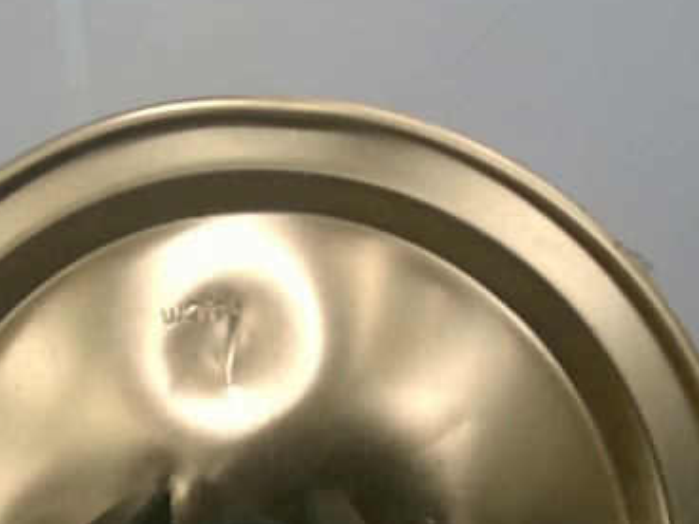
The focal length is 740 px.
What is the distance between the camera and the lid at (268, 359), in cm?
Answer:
14.4 centimetres
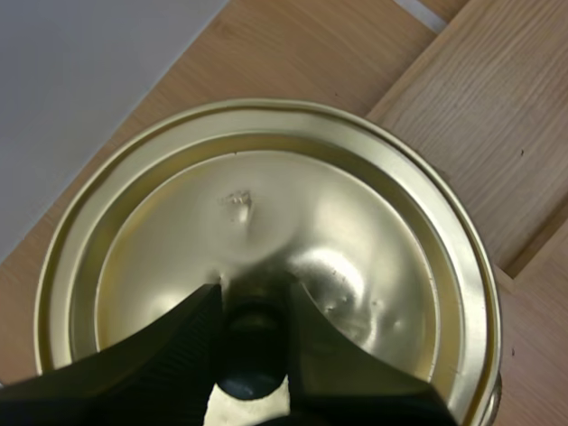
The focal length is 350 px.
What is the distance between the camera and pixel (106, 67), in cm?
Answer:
33.0 centimetres
